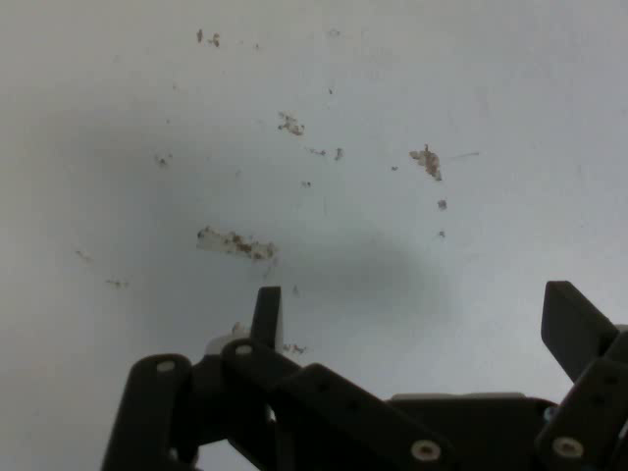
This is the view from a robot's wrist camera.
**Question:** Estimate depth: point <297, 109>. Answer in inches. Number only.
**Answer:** 12.3

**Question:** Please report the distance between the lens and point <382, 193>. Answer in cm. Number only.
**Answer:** 30.8

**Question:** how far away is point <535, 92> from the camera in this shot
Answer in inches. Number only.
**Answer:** 12.1

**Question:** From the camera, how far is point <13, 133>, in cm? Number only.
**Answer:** 32.1

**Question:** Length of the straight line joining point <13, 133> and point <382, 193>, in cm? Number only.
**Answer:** 20.0

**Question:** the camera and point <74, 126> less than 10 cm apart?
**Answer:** no

